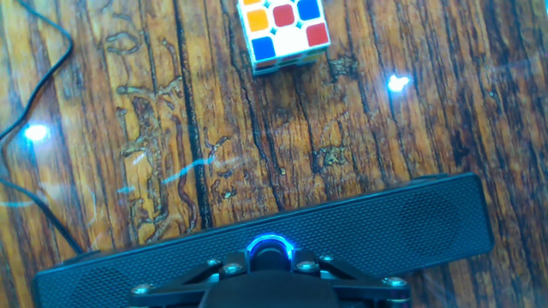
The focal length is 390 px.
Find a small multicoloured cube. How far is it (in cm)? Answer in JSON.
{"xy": [282, 31], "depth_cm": 26.7}
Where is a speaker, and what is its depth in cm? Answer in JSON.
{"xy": [411, 217], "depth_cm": 28.1}
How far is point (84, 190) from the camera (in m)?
0.320
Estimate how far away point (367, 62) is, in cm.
32.8
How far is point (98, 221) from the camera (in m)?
0.321
